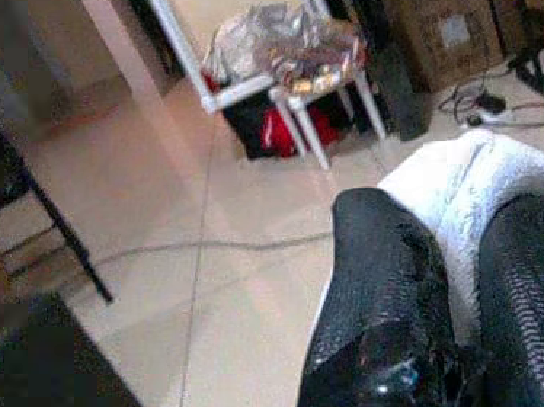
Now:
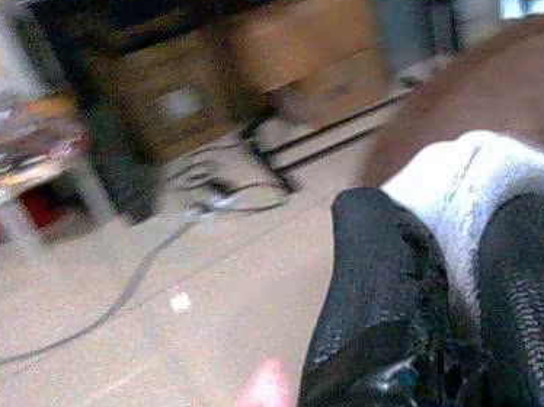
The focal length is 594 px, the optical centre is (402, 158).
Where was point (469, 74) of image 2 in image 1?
out of view
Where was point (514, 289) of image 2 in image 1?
on the gripper
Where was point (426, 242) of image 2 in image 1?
on the gripper
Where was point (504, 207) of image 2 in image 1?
on the gripper
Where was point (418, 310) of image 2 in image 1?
on the gripper
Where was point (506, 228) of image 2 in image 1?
on the gripper
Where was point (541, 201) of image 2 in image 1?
on the gripper
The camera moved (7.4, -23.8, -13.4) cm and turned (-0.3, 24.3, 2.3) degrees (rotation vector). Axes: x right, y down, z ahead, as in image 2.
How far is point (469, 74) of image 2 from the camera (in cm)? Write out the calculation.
In image 1: out of view, so can't triangulate
Estimated depth ≈ 69.4 cm
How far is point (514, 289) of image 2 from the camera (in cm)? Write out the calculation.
In image 1: it moves with the camera, so can't triangulate
Estimated depth ≈ 6.7 cm
